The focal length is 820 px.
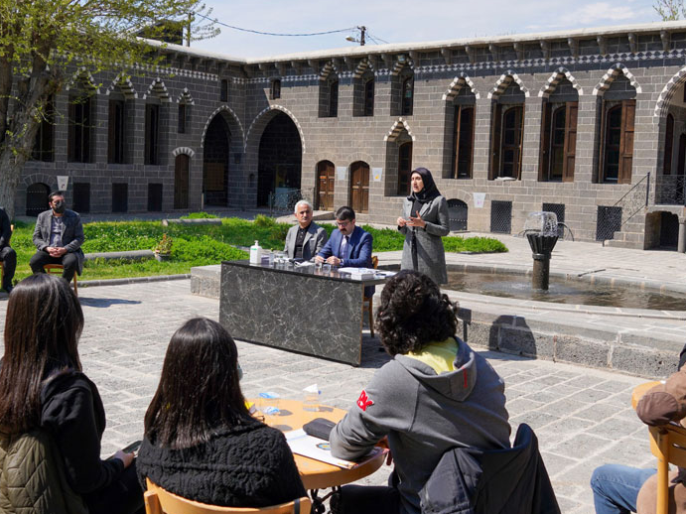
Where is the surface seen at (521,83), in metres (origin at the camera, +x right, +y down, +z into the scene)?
(5.22, -5.09, 24.44)

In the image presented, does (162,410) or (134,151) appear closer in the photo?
(162,410)

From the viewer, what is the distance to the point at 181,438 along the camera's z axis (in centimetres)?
265

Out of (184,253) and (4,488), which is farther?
(184,253)

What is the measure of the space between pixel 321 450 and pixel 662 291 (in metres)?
10.2

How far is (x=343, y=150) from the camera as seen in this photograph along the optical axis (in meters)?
28.3

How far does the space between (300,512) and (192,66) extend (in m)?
27.2

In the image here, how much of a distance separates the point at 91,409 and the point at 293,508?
0.80m

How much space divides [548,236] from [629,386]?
462 cm

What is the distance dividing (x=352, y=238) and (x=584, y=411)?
2.95 metres

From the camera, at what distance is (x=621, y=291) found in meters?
12.3

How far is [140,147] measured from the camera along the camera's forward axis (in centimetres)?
2697

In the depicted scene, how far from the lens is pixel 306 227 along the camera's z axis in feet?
28.1

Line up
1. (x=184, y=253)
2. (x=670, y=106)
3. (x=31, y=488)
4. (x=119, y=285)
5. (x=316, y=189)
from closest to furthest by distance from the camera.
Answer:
(x=31, y=488) < (x=119, y=285) < (x=184, y=253) < (x=670, y=106) < (x=316, y=189)

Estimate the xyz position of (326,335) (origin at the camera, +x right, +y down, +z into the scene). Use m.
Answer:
(-0.16, 0.73, 7.74)

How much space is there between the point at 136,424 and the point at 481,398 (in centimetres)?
334

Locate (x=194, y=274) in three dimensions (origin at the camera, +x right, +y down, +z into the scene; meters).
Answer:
(-2.05, 0.24, 11.24)

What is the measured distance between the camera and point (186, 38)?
58.8 feet

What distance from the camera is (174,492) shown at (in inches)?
104

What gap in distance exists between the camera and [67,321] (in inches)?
112

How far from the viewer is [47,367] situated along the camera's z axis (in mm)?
2806

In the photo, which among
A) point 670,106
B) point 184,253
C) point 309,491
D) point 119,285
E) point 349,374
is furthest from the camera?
point 670,106

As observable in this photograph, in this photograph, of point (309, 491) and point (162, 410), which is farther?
point (309, 491)
